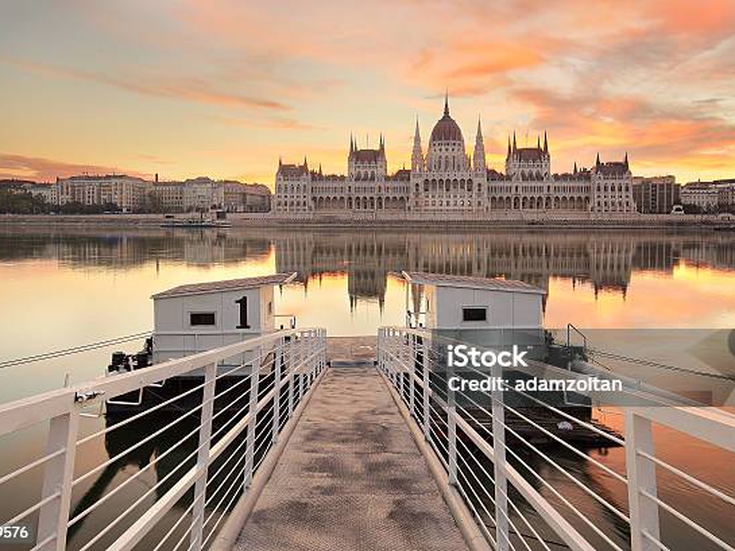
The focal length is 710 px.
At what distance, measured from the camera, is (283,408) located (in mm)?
8580

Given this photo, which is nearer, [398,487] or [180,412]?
[398,487]

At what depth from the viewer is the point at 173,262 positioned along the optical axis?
73656mm

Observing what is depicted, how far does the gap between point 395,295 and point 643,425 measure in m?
44.5

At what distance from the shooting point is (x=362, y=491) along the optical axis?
5152 millimetres

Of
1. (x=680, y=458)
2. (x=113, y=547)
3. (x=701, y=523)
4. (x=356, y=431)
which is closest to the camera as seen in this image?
(x=113, y=547)

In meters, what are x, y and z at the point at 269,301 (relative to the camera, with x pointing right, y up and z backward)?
(-2.44, -0.64, -17.58)

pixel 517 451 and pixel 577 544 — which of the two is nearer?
pixel 577 544

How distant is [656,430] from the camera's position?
13148 millimetres

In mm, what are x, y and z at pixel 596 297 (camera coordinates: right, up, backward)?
(14773, -1392, -45966)

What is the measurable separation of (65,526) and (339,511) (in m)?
2.80

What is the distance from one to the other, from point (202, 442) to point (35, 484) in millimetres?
8645

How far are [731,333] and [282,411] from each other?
27908mm

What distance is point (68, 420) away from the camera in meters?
2.15

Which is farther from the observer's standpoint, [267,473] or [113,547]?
[267,473]

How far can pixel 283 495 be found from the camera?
16.5 ft

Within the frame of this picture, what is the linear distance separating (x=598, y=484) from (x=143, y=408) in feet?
30.6

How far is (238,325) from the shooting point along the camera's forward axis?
16194 millimetres

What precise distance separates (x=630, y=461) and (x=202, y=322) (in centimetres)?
1474

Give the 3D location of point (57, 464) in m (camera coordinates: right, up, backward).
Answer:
(-0.93, -0.57, -2.12)

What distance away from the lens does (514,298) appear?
16018mm

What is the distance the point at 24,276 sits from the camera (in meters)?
54.9

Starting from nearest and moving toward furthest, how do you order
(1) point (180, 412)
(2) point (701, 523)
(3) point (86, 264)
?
(2) point (701, 523), (1) point (180, 412), (3) point (86, 264)
